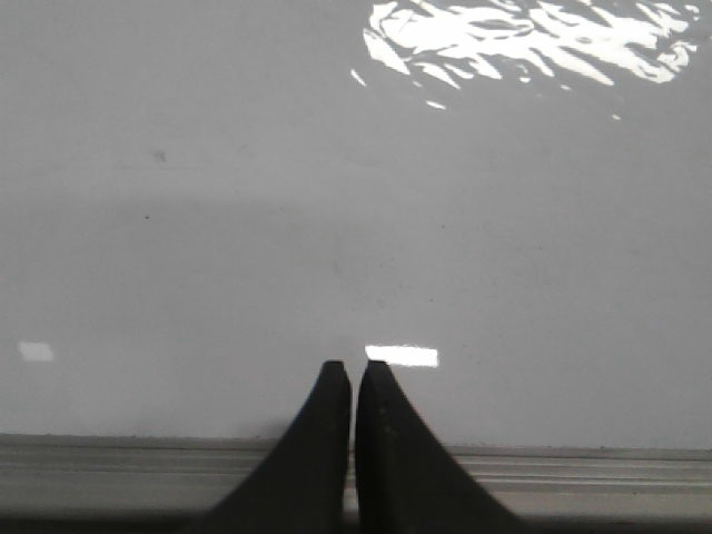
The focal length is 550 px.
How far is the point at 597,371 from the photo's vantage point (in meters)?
0.16

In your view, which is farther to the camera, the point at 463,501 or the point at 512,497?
the point at 512,497

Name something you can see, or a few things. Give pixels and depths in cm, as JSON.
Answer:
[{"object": "blank board", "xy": [335, 223], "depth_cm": 15.8}]

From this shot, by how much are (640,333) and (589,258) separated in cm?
2.5

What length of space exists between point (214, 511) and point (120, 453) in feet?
0.33

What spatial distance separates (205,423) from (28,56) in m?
0.12

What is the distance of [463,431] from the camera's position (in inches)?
6.14

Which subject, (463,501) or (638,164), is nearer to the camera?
(463,501)

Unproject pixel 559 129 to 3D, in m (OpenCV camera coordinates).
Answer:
(0.060, -0.034, 0.163)

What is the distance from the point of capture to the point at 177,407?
0.15 meters

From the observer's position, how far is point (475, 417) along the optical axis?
156mm

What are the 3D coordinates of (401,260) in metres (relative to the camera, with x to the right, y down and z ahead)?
(0.013, 0.005, 0.158)

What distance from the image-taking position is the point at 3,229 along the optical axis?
15.6 cm

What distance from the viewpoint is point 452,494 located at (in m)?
0.07

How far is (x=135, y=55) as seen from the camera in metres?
0.16

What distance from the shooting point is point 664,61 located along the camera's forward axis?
0.546 ft

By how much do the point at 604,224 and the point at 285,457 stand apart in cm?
12.2
